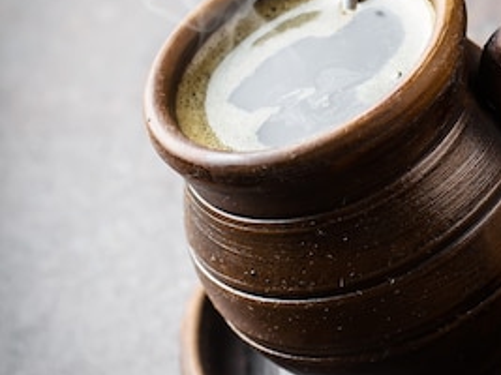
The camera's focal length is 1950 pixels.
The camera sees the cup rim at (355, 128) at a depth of 14.6 inches.
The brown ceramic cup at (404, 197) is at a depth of 15.1 inches.
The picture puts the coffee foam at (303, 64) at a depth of 15.9 inches.
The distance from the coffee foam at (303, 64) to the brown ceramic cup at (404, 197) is 1.6 inches.
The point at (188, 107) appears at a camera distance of 15.8 inches.
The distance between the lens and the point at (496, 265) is 15.5 inches.
